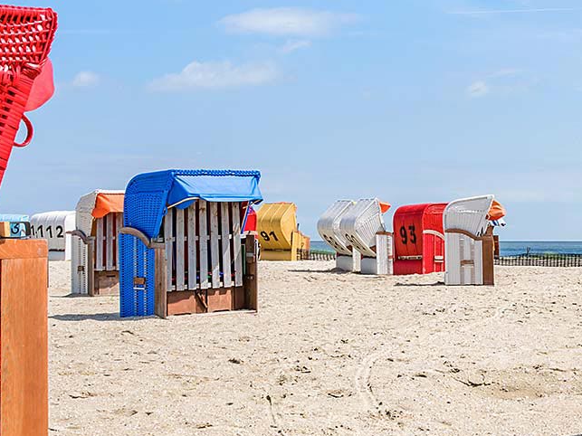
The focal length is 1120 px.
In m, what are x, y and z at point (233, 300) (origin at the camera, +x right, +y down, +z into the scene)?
(-0.81, 1.21, 16.49)

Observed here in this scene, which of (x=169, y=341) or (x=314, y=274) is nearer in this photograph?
(x=169, y=341)

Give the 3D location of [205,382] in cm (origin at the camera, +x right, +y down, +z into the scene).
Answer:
(-68, 133, 915)

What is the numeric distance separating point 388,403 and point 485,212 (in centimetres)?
1447

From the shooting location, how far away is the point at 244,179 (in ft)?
53.8

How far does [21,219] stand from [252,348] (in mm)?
26169

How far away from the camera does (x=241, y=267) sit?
16526 millimetres

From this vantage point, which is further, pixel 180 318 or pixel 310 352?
pixel 180 318

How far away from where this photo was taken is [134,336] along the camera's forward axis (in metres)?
13.0

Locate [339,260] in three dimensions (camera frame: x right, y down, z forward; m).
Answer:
(1.32, 1.12, 29.54)

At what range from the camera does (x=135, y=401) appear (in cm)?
819

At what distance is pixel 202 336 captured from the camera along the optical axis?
12747 mm

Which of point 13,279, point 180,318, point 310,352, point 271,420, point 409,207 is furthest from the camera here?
point 409,207

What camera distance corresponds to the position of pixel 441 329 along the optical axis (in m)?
13.2

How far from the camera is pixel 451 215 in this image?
22.6 m

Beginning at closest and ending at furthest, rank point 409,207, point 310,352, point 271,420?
point 271,420 → point 310,352 → point 409,207

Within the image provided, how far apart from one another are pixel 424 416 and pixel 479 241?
14667 mm

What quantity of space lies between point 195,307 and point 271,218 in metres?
21.7

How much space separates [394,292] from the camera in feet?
65.2

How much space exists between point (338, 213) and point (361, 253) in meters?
1.77

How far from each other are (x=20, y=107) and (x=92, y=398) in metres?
4.57

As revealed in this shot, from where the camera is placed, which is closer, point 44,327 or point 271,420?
point 44,327

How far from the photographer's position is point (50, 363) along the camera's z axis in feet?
34.5
